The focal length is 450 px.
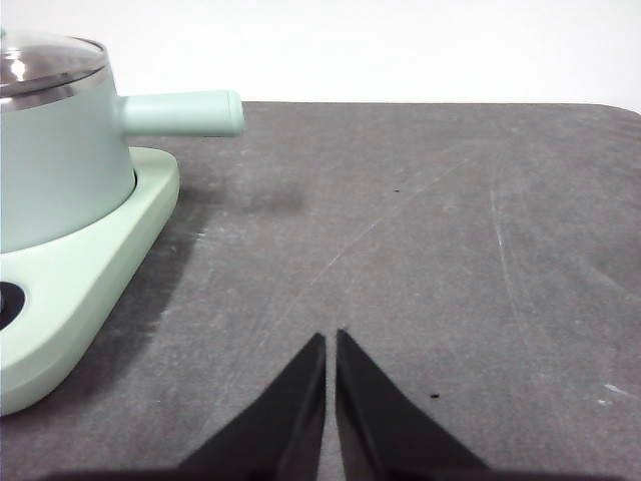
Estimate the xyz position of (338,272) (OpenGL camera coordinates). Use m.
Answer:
(0.007, -0.025, -0.344)

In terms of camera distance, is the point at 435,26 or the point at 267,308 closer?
the point at 267,308

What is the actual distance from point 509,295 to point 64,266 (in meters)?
0.29

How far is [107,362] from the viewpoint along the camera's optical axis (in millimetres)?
269

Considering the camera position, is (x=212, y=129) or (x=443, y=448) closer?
(x=443, y=448)

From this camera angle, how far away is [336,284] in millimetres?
332

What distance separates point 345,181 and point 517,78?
1.244ft

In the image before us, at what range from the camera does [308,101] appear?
69.9 cm

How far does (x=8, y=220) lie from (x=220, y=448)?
252mm

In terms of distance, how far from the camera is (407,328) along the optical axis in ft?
0.97

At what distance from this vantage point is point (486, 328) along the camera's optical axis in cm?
29.6

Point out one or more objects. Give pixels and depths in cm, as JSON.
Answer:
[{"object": "dark grey scuffed table", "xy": [451, 230], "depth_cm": 39.4}]

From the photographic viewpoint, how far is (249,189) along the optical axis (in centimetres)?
45.5

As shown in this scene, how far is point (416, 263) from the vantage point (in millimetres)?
355

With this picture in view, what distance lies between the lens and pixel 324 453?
0.22m

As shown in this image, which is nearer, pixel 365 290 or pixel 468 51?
pixel 365 290

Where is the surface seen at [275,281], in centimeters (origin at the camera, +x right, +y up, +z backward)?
(-3.9, -3.1, -33.4)

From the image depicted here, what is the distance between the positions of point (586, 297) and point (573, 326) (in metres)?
0.04
